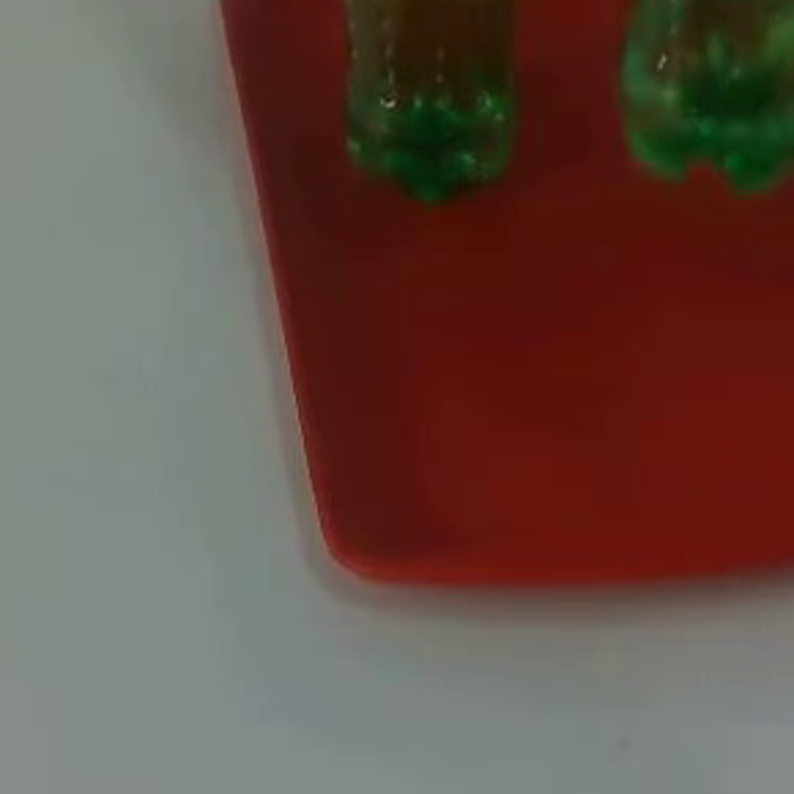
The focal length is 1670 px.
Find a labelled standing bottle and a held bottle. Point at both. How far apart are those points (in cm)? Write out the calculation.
Labelled standing bottle: at (428, 15), depth ≈ 55.4 cm
Held bottle: at (748, 20), depth ≈ 43.7 cm
Offset in the image plane ≈ 8.3 cm
Depth offset = 55.4 - 43.7 = 11.7 cm
Total distance = √(offset in the image plane² + depth offset²) = √(8.3² + 11.7²) = 14.3 cm
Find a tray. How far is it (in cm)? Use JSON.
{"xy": [647, 548], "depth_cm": 48.6}
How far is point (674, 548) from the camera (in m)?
0.484
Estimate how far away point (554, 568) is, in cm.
48.1
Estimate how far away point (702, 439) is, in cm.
52.6
